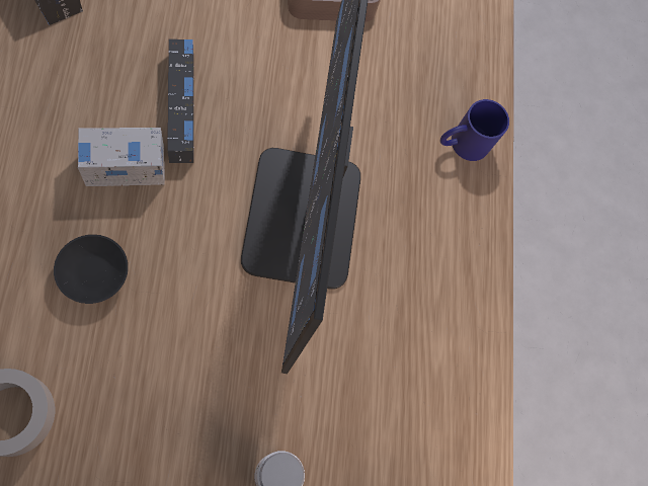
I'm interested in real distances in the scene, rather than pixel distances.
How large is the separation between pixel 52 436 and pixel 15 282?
23.3 cm

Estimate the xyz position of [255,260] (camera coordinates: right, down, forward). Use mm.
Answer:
(-106, 27, 1126)

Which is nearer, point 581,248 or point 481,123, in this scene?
point 481,123

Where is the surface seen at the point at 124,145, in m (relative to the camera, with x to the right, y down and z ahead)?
(-0.299, -0.146, 1.086)

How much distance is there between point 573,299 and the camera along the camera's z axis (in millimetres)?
2095

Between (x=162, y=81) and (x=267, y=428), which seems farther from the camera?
(x=162, y=81)

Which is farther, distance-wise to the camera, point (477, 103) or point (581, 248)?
point (581, 248)

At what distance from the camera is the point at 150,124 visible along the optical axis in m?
1.182

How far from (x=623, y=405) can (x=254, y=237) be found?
4.489ft

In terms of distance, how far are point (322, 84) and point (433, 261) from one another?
0.360 m

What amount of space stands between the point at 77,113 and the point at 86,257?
24.5cm

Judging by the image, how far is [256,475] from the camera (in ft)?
3.215

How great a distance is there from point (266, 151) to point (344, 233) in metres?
0.186

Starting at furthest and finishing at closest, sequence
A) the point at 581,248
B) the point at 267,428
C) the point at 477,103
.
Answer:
the point at 581,248
the point at 477,103
the point at 267,428

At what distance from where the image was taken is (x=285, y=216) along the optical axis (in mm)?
1155

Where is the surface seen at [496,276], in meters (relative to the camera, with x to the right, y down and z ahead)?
(0.282, 0.055, 1.184)

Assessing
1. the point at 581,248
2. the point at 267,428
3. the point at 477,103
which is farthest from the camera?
the point at 581,248

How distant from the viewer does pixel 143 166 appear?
1081 millimetres

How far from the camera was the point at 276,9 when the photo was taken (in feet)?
4.208

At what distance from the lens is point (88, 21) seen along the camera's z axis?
1.224m

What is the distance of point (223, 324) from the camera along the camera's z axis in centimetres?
109.9

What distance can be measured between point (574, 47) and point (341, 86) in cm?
185.8

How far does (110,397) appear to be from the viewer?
104.4cm
